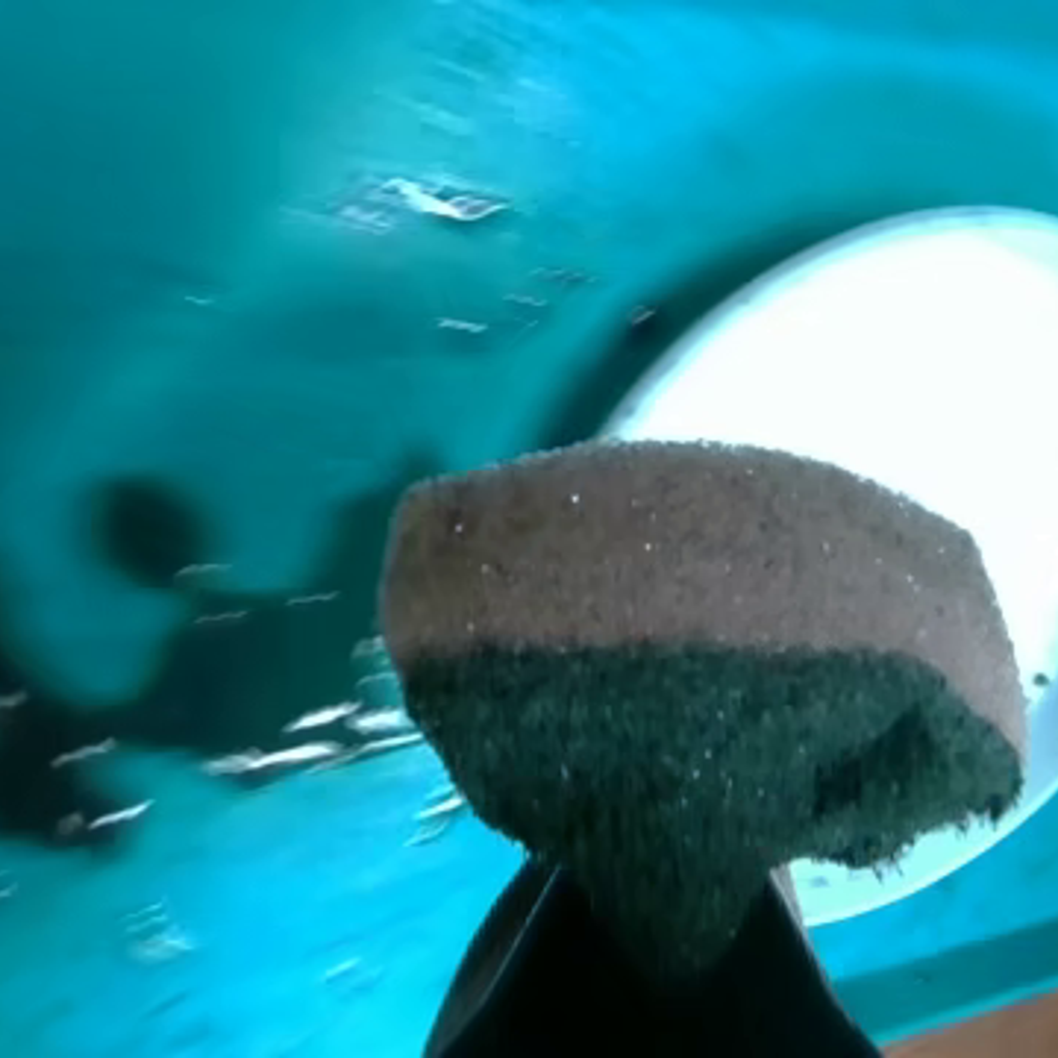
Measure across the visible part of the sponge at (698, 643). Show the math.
True span ≈ 3.6 cm
Opposite edges: (596, 445), (810, 857)
Span in pixels = √((810 − 596)² + (857 − 445)²) = 464 px
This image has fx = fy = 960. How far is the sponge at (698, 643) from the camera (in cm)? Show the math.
Depth = focal length × true span ÷ span in pixels = 960 × 3.6 ÷ 464 = 7.4 cm
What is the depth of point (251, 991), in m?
0.22
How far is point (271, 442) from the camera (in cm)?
17.8
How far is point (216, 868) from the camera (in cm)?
20.3
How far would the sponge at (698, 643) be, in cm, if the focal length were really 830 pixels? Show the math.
Depth = focal length × true span ÷ span in pixels = 830 × 3.6 ÷ 464 = 6.4 cm
